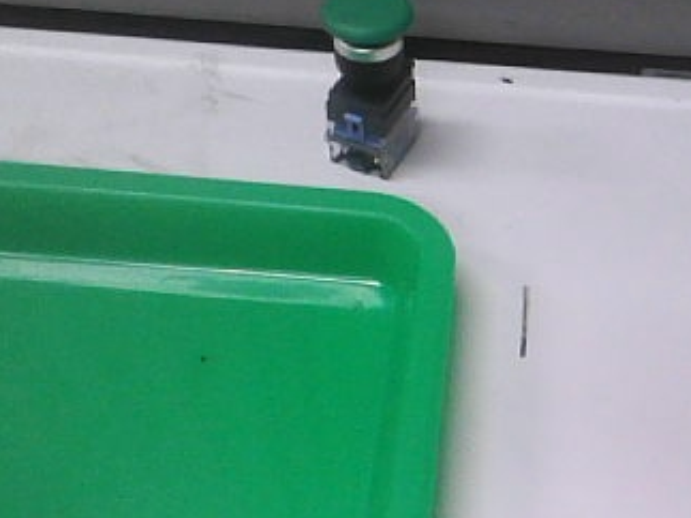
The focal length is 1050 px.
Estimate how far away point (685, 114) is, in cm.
51.7
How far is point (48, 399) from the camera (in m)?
0.39
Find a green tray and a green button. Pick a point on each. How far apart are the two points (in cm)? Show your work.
Green tray: pixel (120, 392), depth ≈ 39.2 cm
Green button: pixel (369, 13), depth ≈ 42.5 cm
Offset in the image plane ≈ 17.5 cm
Depth offset = 42.5 − 39.2 = 3.3 cm
Distance = √(offset in the image plane² + depth offset²) = √(17.5² + 3.3²) = 17.8 cm
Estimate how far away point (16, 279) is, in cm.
42.2
